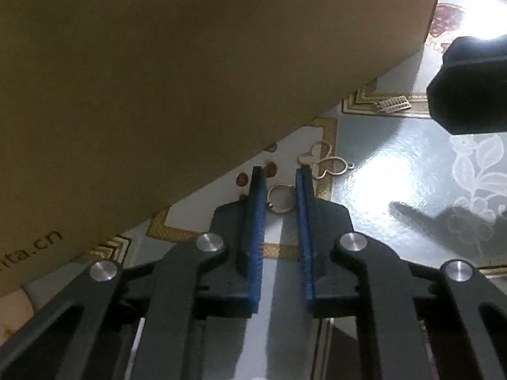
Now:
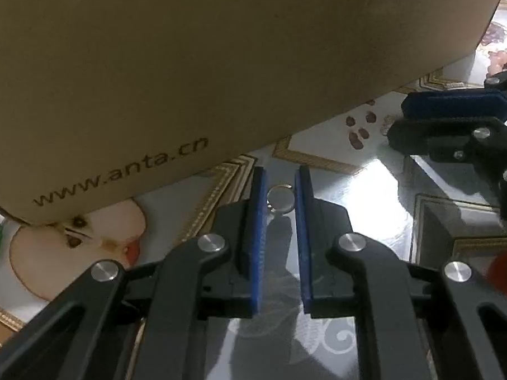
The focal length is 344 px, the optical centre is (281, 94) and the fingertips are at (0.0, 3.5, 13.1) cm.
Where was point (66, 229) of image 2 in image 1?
out of view
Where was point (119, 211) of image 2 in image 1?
[14, 300]
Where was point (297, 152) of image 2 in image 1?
[173, 228]
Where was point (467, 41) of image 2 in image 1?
[408, 35]
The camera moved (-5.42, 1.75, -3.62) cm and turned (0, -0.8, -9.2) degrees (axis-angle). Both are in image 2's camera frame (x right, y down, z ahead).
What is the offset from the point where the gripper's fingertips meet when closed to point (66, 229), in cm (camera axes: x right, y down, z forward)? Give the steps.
Match in image 1: out of view, so can't triangulate
Depth by eye ≈ 11.8 cm
Right of the camera ≈ -9.2 cm
Down from the camera ≈ 5.8 cm
Offset = (right, down, depth) - fingertips = (-9.2, 5.8, 11.8) - (0.0, 3.5, 13.1) = (-9.2, 2.3, -1.3) cm
Would closing now pinch that exact spot? no
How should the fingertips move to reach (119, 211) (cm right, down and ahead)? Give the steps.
Match in image 1: (14, 300)
Lens distortion: too large to triangulate
Depth by eye ≈ 12.8 cm
Right of the camera ≈ -6.8 cm
Down from the camera ≈ 5.0 cm
Offset = (right, down, depth) - fingertips = (-6.8, 5.0, 12.8) - (0.0, 3.5, 13.1) = (-6.8, 1.5, -0.3) cm
Would closing now pinch that exact spot? no
